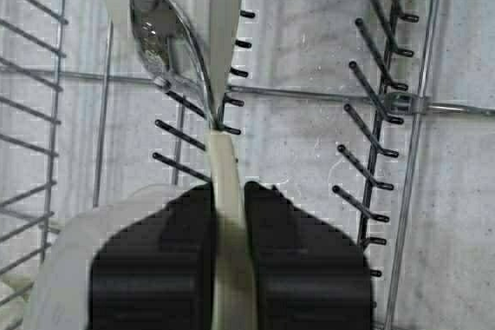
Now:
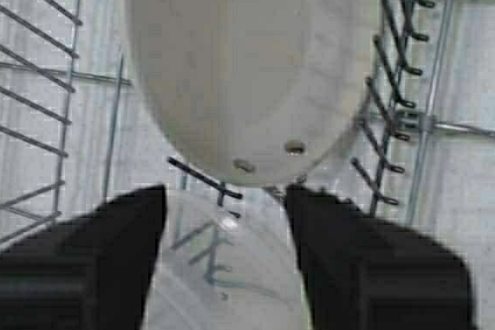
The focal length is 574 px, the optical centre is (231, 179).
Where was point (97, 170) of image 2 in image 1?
[90, 170]
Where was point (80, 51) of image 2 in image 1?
[66, 50]
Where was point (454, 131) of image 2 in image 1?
[448, 112]
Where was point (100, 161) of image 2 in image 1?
[91, 159]
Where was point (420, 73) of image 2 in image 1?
[411, 54]
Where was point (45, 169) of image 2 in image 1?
[37, 170]
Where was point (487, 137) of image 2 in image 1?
[482, 116]
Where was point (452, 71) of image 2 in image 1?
[444, 51]
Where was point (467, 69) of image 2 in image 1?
[459, 47]
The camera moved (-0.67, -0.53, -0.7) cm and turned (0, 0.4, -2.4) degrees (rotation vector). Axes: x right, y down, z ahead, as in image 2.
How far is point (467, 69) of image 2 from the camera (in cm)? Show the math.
Match in image 1: (459, 47)
Lens distortion: small
With the camera's turn undone = (459, 47) rotated by (0, -0.4, 2.4) degrees = (460, 57)
Parallax in y = 57 - 69 = -12 px
Pixels from centre = 57 - 179 = -122 px
Depth = (focal length × move down - pixels from centre × move ahead) / parallax = (574 × (-0.53) - (-122) × (-0.7)) / (-12) = (-304.22 - 85.4) / (-12) = -389.62 / (-12) = 32.5 cm
